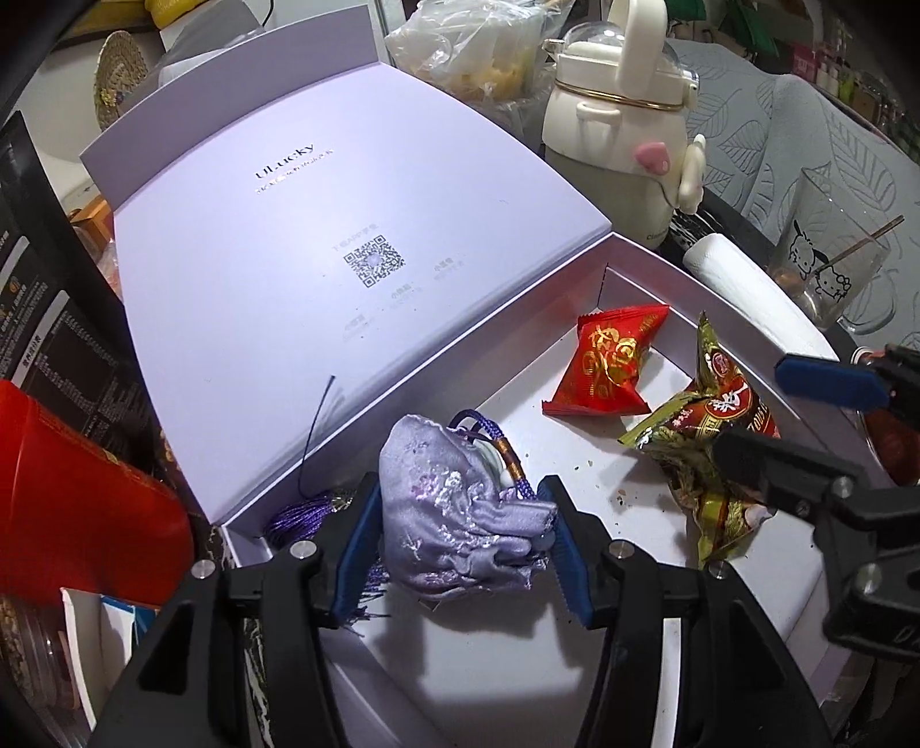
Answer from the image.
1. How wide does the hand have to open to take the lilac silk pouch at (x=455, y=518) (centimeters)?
4.4 cm
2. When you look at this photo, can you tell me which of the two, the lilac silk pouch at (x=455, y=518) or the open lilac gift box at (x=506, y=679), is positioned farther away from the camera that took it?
the open lilac gift box
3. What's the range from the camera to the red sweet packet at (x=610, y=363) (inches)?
5.5 in
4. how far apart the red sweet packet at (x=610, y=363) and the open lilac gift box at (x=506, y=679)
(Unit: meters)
0.141 m
